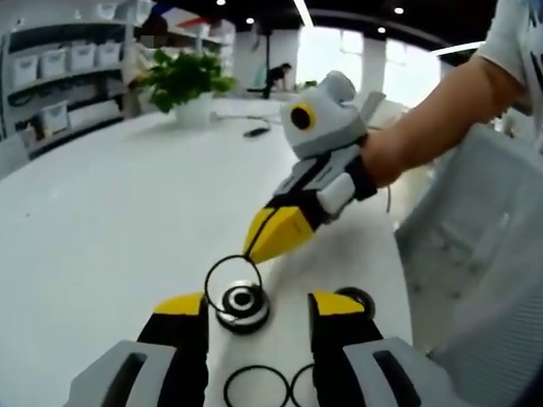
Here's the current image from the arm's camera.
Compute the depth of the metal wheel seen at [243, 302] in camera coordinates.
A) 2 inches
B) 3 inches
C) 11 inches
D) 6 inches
D)
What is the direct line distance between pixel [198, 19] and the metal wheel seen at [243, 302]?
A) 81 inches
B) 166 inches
B)
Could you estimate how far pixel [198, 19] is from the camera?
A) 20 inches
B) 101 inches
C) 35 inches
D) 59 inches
B)
